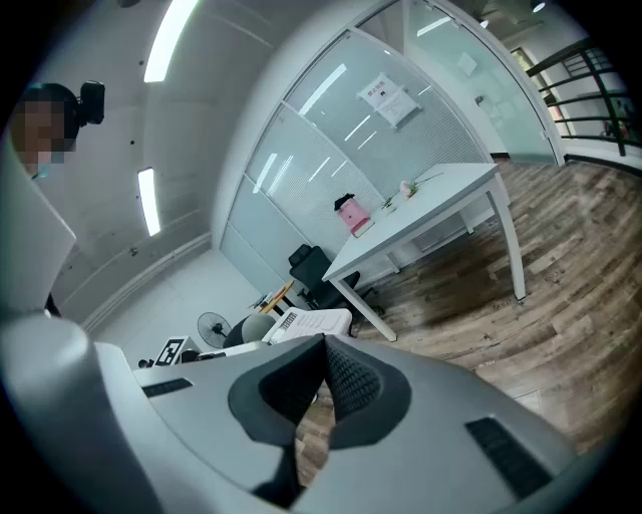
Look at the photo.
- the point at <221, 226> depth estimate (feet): 9.2
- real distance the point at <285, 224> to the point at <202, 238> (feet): 7.9
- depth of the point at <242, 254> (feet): 9.9
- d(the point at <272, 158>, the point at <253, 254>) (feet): 6.0
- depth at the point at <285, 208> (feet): 6.6
